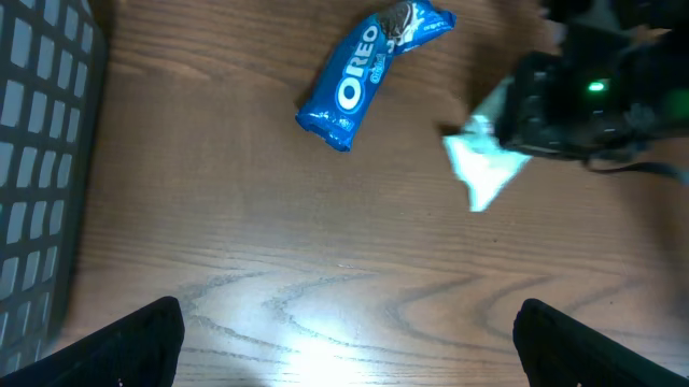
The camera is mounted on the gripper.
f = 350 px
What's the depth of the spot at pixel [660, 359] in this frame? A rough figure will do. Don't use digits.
forty centimetres
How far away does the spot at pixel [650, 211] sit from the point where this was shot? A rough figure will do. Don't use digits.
forty centimetres
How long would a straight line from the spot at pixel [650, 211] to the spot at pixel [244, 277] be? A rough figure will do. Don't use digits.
forty-six centimetres
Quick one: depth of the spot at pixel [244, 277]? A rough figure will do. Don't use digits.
thirty-four centimetres
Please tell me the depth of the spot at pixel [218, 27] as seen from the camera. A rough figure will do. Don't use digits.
thirty-four centimetres
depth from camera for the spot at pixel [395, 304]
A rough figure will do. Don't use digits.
thirty-six centimetres
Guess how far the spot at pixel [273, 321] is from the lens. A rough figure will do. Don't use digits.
thirty-four centimetres
